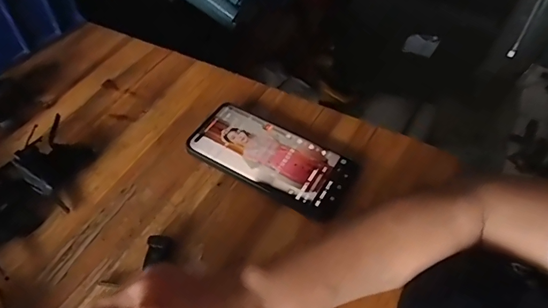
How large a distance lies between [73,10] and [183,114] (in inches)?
9.59

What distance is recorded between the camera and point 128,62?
1.724 feet

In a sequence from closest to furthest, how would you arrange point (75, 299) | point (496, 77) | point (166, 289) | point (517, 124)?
point (166, 289) < point (75, 299) < point (517, 124) < point (496, 77)

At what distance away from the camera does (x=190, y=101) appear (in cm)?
47.9

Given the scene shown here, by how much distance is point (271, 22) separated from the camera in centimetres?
121.0

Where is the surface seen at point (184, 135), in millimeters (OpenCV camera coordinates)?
(-98, -20, 451)

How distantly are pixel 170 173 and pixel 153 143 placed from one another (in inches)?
1.96

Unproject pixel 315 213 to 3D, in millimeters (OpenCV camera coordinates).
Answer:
(38, 54, 376)

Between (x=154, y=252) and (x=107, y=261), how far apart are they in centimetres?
4.8

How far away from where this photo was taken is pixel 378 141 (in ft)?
1.447

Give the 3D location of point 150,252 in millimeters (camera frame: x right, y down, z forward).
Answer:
(-104, 83, 348)

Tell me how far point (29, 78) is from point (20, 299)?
11.16 inches

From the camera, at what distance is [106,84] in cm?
50.3

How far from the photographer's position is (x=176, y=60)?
526 millimetres

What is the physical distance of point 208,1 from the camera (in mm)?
685

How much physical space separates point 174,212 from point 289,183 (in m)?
0.112

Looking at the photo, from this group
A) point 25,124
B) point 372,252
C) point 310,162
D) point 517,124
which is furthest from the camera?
point 517,124

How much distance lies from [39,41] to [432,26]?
1109 mm

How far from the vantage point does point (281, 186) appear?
0.392 m

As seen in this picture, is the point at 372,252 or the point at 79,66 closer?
the point at 372,252

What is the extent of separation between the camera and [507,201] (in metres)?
0.291

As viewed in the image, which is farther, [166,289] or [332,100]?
[332,100]

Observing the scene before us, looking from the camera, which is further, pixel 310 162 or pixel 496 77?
pixel 496 77
